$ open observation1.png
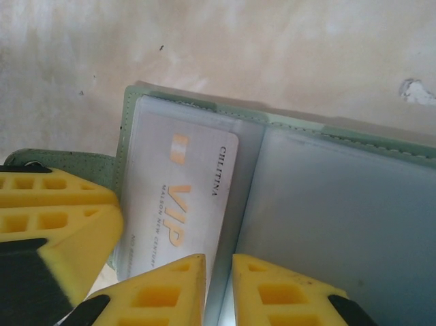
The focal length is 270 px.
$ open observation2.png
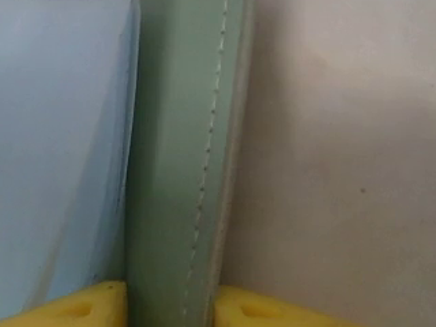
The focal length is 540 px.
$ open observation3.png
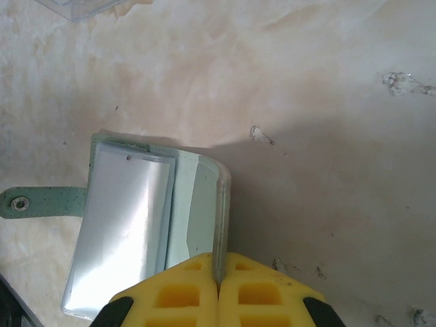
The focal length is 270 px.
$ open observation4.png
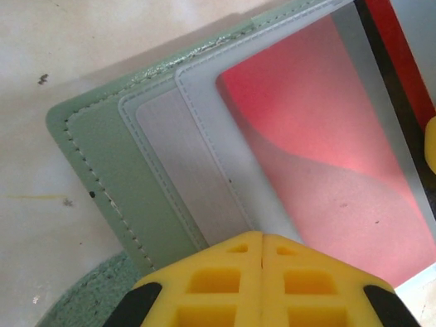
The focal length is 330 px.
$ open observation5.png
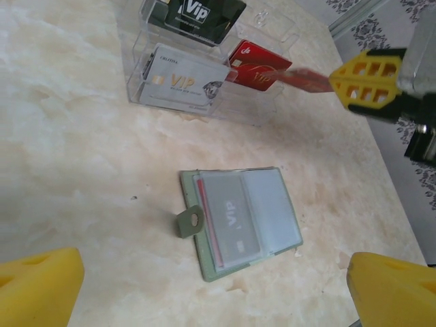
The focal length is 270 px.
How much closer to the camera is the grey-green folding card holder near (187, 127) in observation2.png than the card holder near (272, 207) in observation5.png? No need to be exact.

231 mm

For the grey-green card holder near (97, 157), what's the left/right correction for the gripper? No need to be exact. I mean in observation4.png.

Left: 42 mm

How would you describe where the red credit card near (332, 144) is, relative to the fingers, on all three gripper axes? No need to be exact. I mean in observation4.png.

Right: 21 mm / up: 26 mm / forward: 16 mm

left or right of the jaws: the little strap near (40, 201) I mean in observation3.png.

Left

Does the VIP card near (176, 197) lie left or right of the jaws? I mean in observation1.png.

Left

